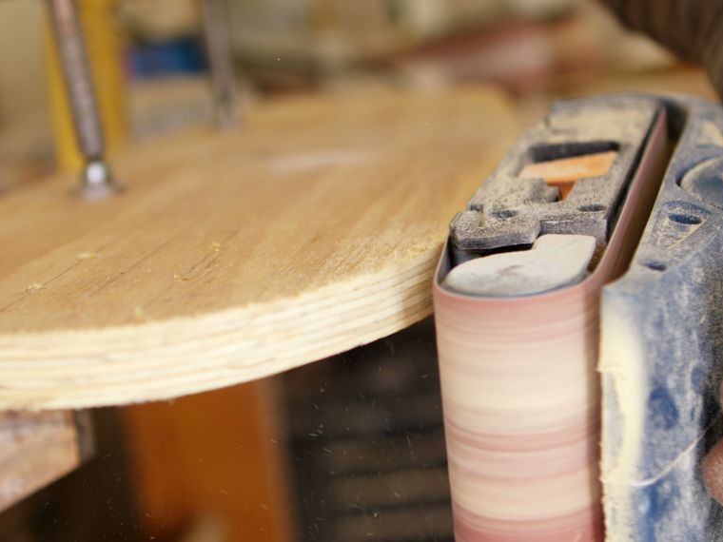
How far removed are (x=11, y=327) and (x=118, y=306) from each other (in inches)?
1.9

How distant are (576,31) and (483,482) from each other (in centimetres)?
169

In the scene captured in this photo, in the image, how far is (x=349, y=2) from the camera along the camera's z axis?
221cm

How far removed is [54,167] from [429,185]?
76 cm

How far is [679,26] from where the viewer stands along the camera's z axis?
0.83 m

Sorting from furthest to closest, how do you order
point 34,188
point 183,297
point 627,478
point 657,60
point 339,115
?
point 657,60
point 339,115
point 34,188
point 183,297
point 627,478

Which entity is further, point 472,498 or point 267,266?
point 267,266

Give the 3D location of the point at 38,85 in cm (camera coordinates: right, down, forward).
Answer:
(-62, -36, 186)

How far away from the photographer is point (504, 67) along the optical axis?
1.94m

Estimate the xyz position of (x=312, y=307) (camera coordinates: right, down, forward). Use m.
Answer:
(-0.02, 0.02, 0.44)

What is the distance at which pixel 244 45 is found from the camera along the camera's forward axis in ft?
7.59

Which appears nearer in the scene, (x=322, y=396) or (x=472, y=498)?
(x=472, y=498)

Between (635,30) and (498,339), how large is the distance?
2.29 ft

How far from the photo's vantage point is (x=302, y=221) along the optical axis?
60 centimetres

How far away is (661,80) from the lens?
58.7 inches

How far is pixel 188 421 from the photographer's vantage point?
510mm

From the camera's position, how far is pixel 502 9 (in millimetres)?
1918

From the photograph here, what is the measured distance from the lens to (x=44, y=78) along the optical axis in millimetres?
1845

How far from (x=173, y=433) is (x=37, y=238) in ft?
0.65

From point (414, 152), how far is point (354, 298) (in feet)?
1.23

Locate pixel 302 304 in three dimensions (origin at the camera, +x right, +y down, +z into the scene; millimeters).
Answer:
(-27, 16, 440)

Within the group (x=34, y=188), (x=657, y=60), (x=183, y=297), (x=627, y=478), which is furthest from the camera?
(x=657, y=60)

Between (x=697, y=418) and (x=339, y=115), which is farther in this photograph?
(x=339, y=115)
